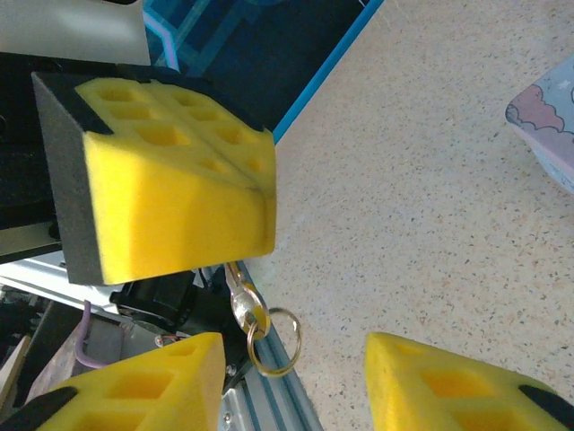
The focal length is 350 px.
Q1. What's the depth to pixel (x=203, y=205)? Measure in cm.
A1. Its depth is about 7.2 centimeters.

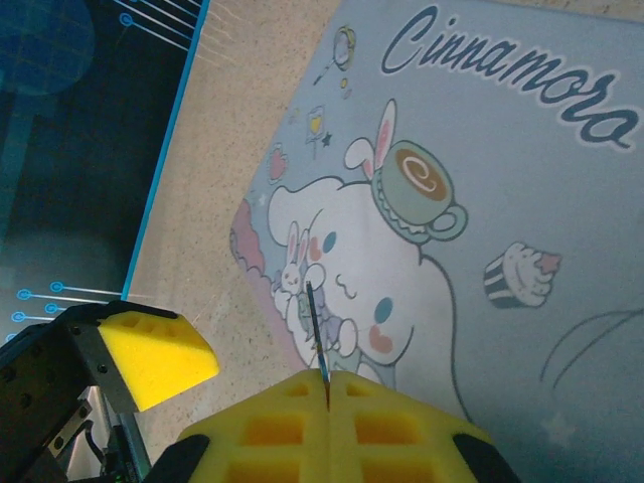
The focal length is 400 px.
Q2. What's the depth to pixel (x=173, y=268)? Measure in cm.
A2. Its depth is about 47.5 centimeters.

